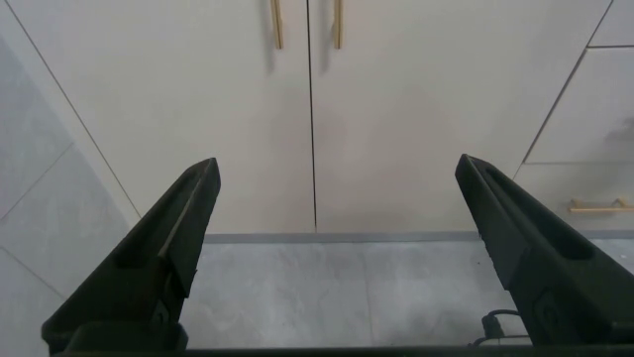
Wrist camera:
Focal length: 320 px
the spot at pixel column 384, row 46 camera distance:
18 inches
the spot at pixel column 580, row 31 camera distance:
18 inches
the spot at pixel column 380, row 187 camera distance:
26 inches
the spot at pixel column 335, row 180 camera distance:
25 inches
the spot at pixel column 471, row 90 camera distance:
20 inches
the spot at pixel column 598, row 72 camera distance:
19 inches
